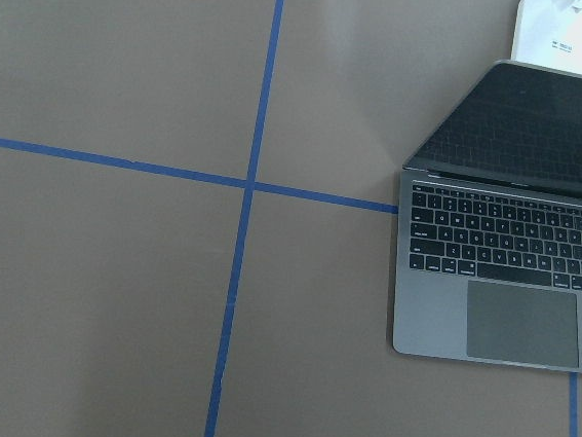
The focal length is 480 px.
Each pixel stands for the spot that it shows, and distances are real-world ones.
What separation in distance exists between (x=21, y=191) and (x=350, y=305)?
375 mm

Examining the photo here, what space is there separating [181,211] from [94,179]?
0.099m

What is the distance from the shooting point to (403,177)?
563 mm

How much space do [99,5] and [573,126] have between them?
1.749ft

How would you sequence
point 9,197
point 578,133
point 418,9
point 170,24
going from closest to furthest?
point 578,133 < point 9,197 < point 170,24 < point 418,9

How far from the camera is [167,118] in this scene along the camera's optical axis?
1.788 feet

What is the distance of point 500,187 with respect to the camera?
0.577 m

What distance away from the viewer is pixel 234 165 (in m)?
0.544

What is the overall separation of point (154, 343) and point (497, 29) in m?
0.584

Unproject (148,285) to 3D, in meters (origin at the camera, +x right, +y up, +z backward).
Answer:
(-0.150, -0.070, -0.502)

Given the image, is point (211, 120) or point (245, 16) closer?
point (211, 120)

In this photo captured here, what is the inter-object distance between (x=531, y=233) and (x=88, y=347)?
0.509 meters

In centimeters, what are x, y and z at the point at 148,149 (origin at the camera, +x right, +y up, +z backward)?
(-16.0, 7.7, -53.4)

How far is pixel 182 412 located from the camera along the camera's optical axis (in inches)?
18.86

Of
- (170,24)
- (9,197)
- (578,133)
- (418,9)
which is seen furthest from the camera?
(418,9)

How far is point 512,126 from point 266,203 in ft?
0.863

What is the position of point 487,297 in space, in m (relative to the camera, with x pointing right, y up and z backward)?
(0.222, -0.090, -0.542)

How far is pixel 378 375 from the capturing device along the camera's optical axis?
20.22 inches

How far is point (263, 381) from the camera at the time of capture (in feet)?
1.628

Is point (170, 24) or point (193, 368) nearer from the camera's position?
point (193, 368)

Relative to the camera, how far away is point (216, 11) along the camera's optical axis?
1.916ft

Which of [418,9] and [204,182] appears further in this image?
[418,9]

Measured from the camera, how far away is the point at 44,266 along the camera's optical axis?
0.491m
